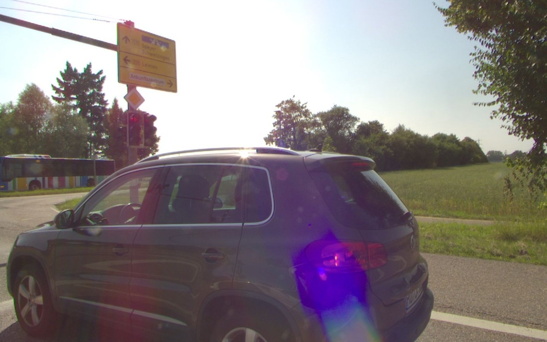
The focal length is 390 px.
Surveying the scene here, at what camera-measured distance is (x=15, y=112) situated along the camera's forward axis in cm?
4289

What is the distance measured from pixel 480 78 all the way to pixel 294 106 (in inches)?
2378

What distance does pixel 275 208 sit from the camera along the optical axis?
2.41 m

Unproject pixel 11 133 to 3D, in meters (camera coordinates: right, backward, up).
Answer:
(-27.99, -42.40, 3.88)

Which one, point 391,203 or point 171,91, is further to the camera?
point 171,91

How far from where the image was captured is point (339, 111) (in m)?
48.0

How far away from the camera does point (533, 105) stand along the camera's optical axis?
783 cm

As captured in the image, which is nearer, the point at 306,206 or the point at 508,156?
the point at 306,206

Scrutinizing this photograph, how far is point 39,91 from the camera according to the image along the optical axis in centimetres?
4526

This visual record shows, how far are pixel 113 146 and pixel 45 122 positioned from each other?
11907 millimetres

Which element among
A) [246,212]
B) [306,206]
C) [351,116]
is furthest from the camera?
[351,116]

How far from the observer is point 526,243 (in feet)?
25.2

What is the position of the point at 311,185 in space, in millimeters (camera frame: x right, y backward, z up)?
(238, -2392, -86)

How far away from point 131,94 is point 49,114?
38.7 m

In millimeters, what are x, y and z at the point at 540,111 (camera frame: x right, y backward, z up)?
(5540, -7788, 1181)

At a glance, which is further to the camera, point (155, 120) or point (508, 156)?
point (155, 120)

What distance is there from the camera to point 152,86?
1477cm

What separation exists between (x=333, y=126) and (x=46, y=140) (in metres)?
34.9

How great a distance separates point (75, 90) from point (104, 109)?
536 cm

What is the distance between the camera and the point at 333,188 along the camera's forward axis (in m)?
2.38

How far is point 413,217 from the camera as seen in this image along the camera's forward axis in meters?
2.68

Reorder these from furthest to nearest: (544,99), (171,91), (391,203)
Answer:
(171,91)
(544,99)
(391,203)

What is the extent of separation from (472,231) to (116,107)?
196 feet
